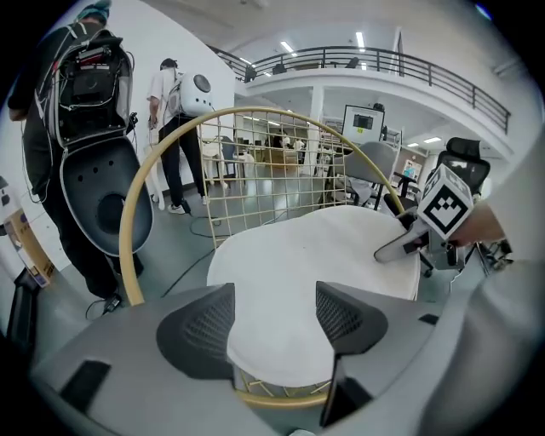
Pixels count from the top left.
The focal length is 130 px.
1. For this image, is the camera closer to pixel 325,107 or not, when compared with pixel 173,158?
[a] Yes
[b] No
b
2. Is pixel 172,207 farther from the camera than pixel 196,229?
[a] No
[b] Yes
b
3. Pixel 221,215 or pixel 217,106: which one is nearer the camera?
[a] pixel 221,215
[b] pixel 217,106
a
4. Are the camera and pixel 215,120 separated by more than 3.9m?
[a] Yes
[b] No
b
